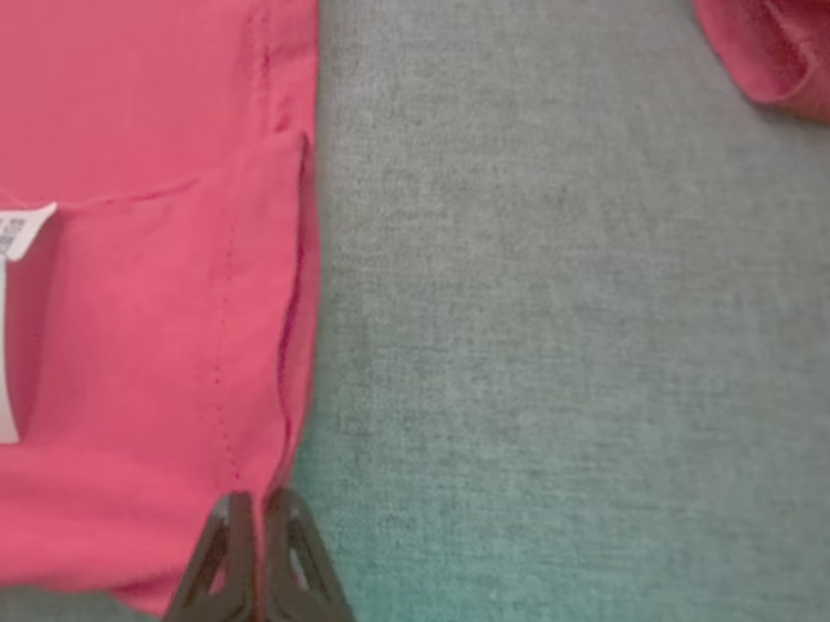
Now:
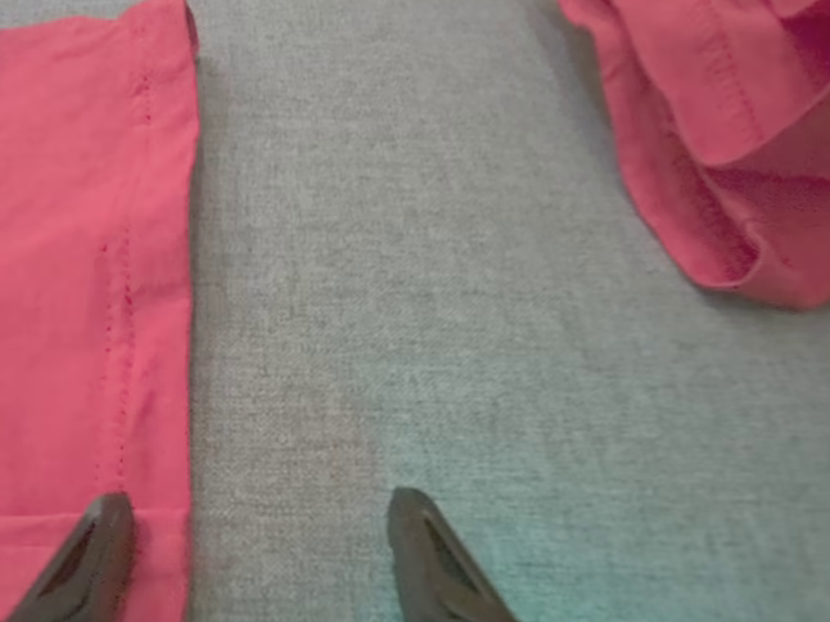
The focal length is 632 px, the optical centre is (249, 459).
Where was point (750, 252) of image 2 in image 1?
[801, 68]
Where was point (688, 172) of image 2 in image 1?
[755, 4]
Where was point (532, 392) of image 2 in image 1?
[596, 182]
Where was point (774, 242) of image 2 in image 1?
[824, 59]
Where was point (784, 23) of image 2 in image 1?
out of view
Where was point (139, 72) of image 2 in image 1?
out of view
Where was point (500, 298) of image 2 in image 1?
[575, 107]
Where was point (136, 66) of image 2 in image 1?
out of view
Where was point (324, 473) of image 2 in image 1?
[415, 236]
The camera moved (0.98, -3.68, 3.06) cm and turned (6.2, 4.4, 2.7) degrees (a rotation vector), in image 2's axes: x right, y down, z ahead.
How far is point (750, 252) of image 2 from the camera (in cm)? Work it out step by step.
Same point in image 1: (801, 68)
Lens distortion: too large to triangulate
Estimated depth ≈ 12.7 cm
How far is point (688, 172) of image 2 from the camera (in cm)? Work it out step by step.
Same point in image 1: (755, 4)
Lens distortion: too large to triangulate
Estimated depth ≈ 13.6 cm
